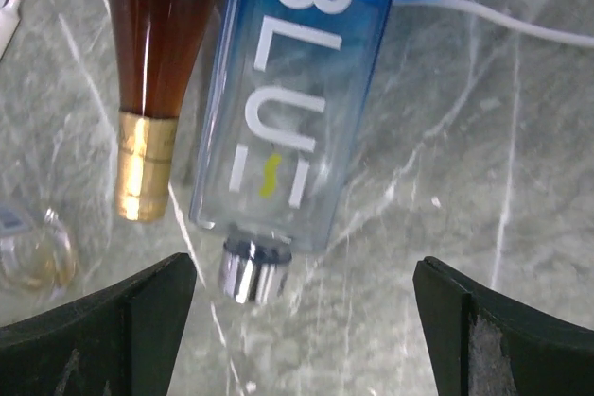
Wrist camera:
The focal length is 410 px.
[INFO] the blue bottle distance (gripper tips): 5.8 cm.
